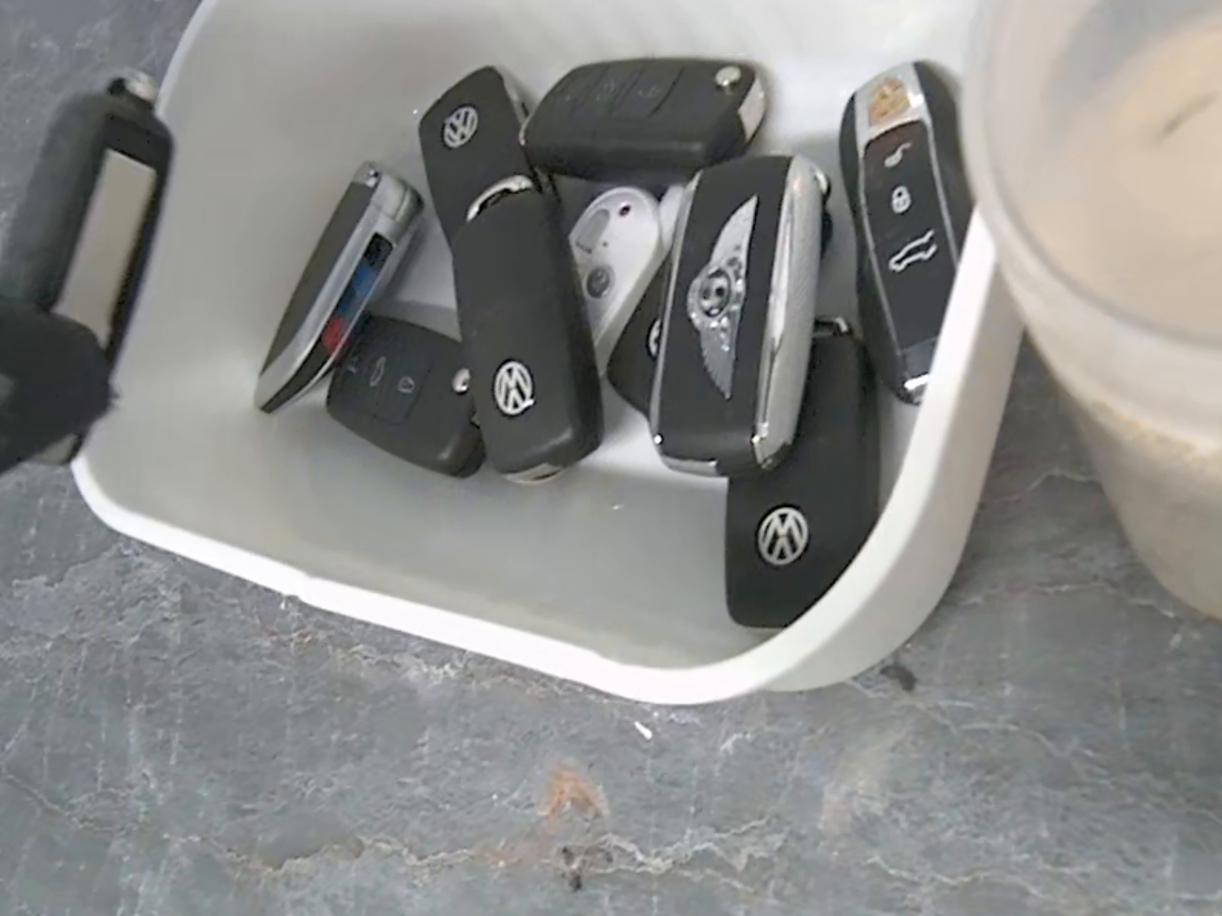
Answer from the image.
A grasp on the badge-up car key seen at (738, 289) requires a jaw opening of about 35 millimeters.
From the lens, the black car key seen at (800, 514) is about 223 millimeters away.
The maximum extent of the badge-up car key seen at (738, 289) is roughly 68 millimeters.
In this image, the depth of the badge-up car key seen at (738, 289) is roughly 226 millimeters.
